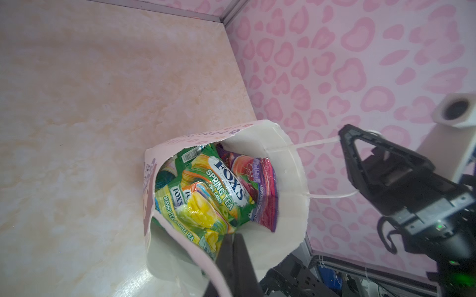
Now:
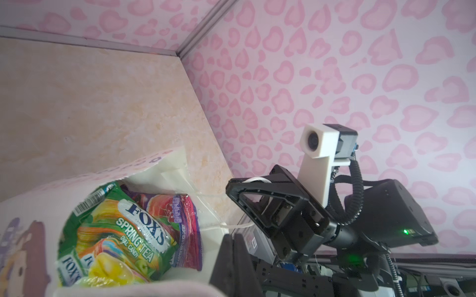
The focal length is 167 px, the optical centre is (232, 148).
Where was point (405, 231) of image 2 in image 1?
moved
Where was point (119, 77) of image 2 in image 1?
[160, 43]
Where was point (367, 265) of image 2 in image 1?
moved
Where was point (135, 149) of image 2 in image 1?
[172, 123]
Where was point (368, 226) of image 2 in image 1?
moved
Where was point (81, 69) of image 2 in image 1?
[123, 32]
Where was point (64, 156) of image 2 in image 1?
[104, 123]
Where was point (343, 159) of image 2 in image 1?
moved
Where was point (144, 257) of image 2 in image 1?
moved
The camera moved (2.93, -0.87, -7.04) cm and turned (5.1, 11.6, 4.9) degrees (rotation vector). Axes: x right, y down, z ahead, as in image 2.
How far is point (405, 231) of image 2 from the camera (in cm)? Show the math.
Same point in image 1: it moved, so can't triangulate
Depth by eye ≈ 17.5 cm
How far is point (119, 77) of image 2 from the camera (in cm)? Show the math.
Same point in image 1: (160, 43)
Lens distortion: small, but non-square pixels can throw off triangulation
Depth by eye ≈ 48.9 cm
